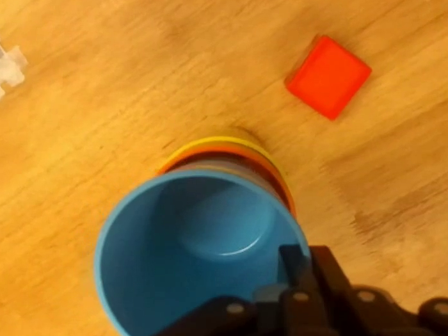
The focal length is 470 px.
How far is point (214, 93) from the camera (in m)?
0.312
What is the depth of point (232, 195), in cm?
23.5
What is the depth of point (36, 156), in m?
0.337
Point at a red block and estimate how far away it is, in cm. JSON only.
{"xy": [328, 78], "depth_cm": 27.6}
